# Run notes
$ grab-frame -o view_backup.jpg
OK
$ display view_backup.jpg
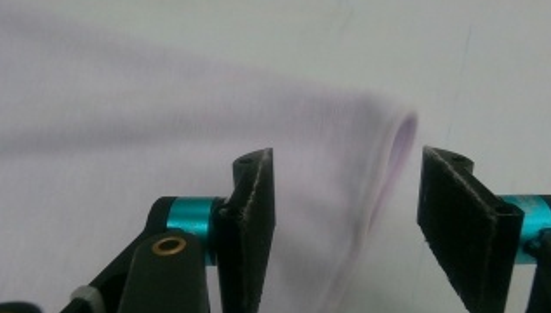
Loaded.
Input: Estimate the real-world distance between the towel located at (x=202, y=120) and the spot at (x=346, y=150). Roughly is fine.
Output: about 8cm
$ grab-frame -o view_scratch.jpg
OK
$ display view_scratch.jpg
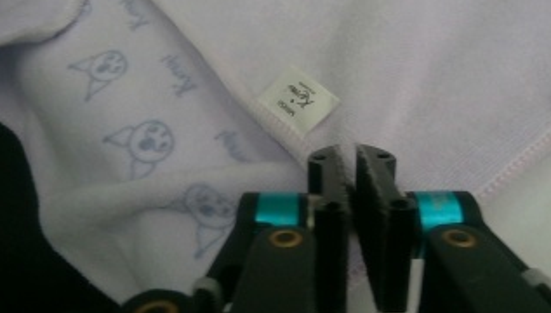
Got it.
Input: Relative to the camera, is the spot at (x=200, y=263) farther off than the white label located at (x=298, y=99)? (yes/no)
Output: no
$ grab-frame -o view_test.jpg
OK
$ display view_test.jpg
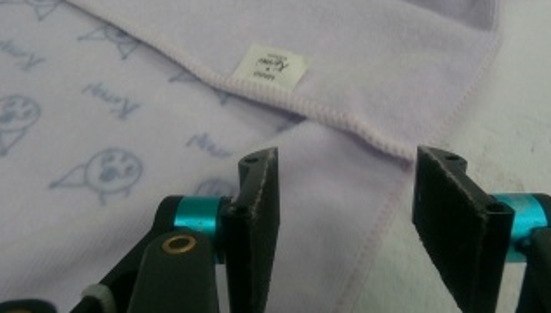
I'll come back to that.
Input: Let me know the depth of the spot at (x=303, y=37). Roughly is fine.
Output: about 18cm
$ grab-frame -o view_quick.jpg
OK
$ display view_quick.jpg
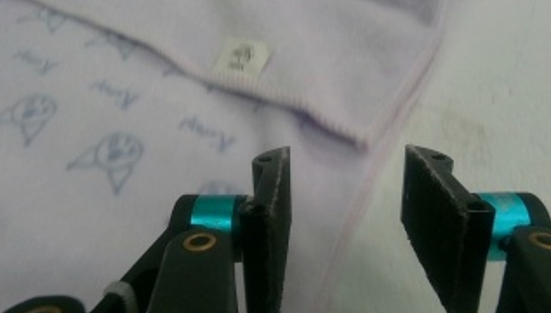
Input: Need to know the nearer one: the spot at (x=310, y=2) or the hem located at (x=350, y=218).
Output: the hem located at (x=350, y=218)
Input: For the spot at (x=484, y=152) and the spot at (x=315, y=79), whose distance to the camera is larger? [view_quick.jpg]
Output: the spot at (x=315, y=79)
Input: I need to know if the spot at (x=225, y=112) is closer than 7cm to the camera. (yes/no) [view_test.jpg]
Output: no
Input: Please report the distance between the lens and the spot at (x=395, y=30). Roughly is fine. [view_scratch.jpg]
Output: about 16cm
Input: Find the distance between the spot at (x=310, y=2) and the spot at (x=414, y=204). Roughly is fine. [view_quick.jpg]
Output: about 16cm
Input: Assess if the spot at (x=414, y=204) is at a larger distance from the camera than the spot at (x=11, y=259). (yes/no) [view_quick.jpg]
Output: no
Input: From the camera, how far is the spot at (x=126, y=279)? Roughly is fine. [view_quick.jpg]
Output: about 7cm
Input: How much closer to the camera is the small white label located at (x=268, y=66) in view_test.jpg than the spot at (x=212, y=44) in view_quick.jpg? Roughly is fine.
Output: 4cm
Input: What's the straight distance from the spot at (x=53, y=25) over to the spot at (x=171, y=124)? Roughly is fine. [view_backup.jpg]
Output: about 14cm
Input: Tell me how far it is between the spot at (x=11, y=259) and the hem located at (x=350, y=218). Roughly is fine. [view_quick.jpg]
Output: about 12cm
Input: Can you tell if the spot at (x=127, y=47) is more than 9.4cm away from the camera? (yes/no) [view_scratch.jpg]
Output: yes
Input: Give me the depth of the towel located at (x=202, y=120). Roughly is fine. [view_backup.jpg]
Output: about 20cm
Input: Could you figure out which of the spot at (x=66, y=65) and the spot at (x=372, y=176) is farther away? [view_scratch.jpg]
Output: the spot at (x=66, y=65)
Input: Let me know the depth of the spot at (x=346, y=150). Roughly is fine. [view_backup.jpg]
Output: about 17cm
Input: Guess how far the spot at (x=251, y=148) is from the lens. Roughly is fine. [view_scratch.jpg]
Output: about 14cm
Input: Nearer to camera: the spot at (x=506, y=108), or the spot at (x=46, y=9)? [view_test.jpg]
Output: the spot at (x=506, y=108)
